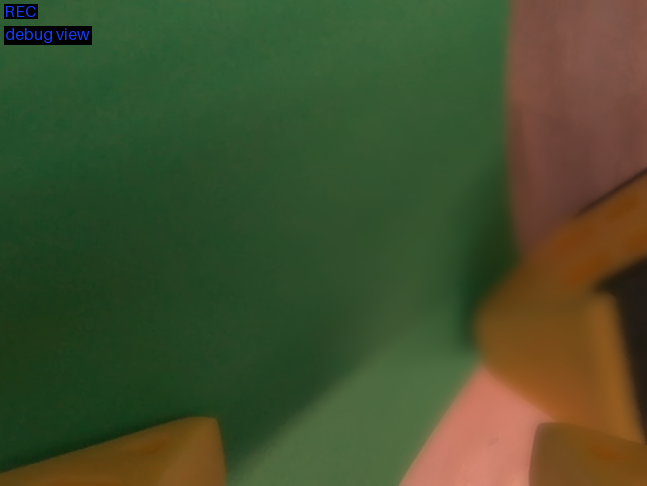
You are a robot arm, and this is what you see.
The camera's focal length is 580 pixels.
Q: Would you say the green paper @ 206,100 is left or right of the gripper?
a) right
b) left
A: b)
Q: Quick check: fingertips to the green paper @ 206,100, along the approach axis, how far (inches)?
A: 0.8 in
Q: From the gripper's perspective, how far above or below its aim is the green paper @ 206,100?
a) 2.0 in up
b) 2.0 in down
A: a)
